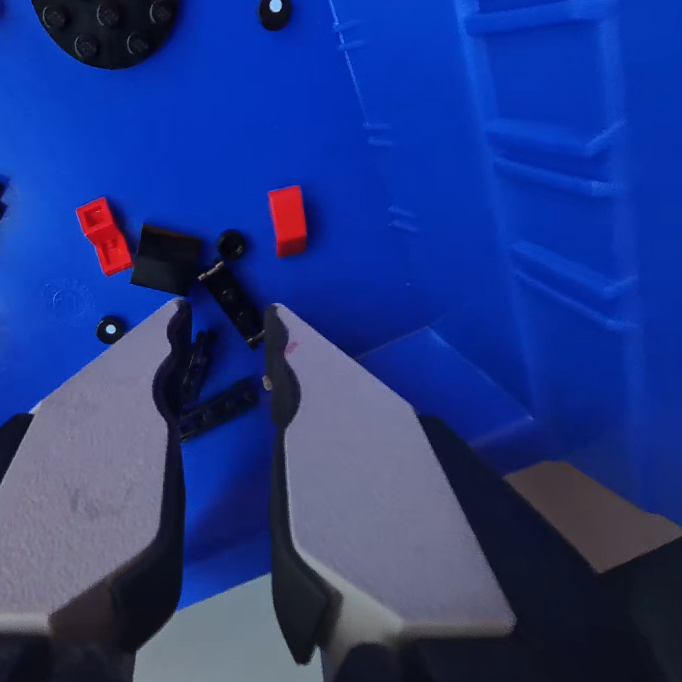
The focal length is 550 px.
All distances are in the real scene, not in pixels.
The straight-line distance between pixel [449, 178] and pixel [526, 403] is 2.2 inches.
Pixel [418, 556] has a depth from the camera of 2.9 inches.
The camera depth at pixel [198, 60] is 5.0 inches.
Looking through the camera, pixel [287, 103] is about 5.4 inches away.
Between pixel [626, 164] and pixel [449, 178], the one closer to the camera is pixel [626, 164].
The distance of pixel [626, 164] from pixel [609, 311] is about 1.0 inches.
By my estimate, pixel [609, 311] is 4.0 inches from the camera.
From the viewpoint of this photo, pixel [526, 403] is 5.6 inches away.
